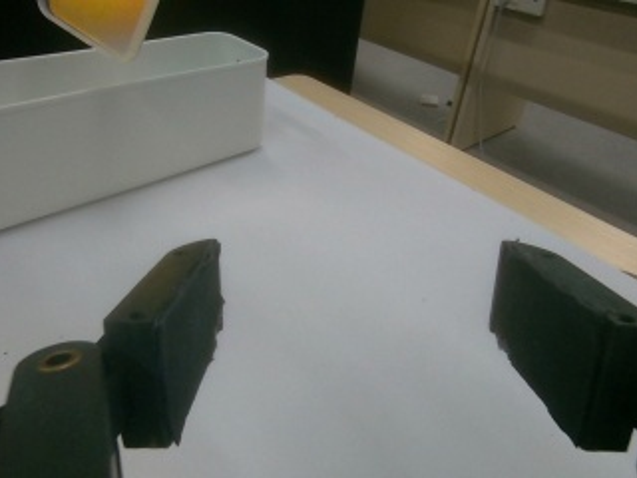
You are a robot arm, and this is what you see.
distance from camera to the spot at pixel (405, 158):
0.455m
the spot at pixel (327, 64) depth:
1.354m
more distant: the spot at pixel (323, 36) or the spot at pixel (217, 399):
The spot at pixel (323, 36)
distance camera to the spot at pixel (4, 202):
0.317m
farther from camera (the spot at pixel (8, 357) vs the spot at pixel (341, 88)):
The spot at pixel (341, 88)
